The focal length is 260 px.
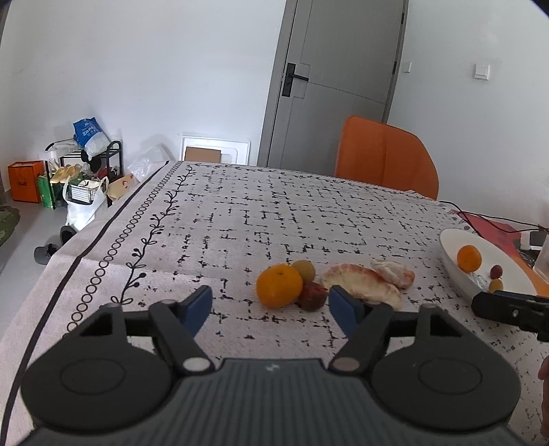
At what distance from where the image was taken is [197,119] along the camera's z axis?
60.45 inches

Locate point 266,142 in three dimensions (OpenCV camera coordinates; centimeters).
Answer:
(-4.1, -58.6, 166.1)

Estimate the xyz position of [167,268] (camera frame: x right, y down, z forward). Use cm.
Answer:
(-9.8, 3.7, 22.3)

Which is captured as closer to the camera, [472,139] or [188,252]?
[188,252]

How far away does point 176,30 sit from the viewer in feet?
3.90

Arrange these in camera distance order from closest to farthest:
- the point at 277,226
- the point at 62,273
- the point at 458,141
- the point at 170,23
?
the point at 62,273 → the point at 277,226 → the point at 458,141 → the point at 170,23

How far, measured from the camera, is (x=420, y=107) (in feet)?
4.11

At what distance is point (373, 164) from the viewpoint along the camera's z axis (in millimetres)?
810

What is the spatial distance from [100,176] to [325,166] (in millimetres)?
1604

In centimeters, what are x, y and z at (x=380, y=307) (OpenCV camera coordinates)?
(4.4, 3.2, 9.4)

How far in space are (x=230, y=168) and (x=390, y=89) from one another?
5.381 ft

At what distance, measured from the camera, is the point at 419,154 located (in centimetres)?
83.4

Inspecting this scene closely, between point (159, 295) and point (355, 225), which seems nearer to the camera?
point (159, 295)

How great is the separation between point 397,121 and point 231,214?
5.467 feet

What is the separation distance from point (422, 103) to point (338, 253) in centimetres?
148.6

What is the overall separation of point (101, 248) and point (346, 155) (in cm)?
68.8

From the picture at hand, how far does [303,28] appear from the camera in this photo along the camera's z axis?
4.166 feet

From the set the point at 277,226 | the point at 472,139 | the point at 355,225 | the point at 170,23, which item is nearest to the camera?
the point at 277,226

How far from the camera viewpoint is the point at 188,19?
1.16 m

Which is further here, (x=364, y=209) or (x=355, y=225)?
(x=364, y=209)

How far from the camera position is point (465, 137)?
0.92 meters

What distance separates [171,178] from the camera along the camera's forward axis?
0.41m

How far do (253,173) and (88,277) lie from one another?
363 millimetres
